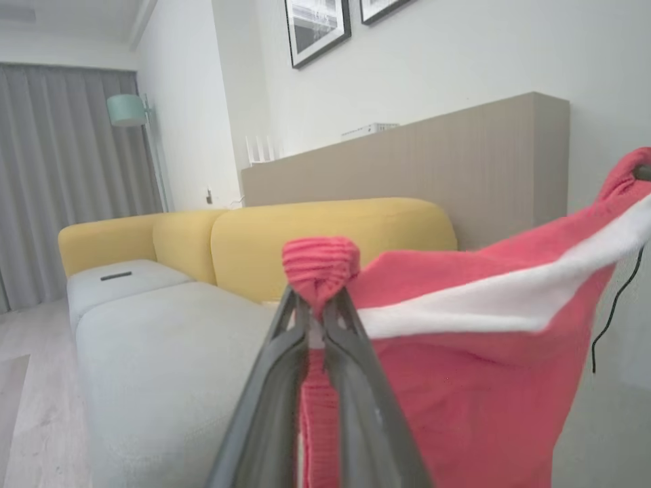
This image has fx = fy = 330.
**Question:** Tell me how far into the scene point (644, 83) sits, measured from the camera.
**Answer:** ~79.5 cm.

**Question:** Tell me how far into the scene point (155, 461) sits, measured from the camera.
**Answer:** ~50.5 cm.

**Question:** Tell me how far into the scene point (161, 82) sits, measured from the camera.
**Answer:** ~268.4 cm.

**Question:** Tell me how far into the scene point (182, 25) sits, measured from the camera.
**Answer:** ~214.8 cm.

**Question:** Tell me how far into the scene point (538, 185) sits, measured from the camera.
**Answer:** ~80.1 cm.

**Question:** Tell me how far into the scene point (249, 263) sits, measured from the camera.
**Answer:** ~130.0 cm.

